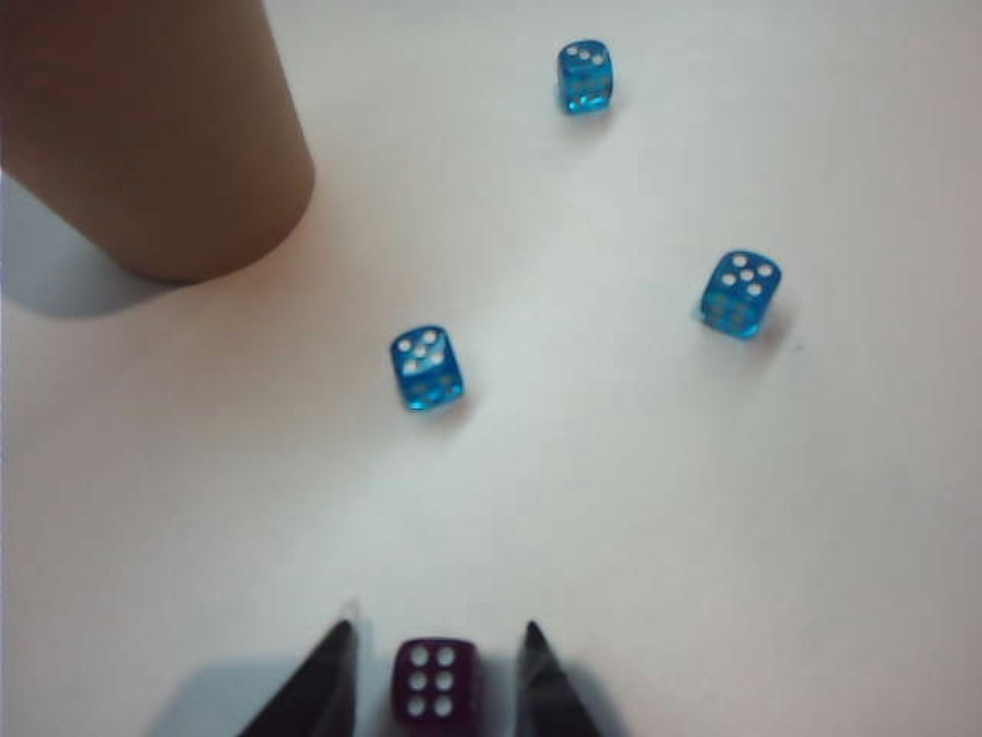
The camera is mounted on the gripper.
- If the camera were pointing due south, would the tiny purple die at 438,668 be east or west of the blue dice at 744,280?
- east
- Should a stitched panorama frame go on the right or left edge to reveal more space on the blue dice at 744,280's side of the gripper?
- right
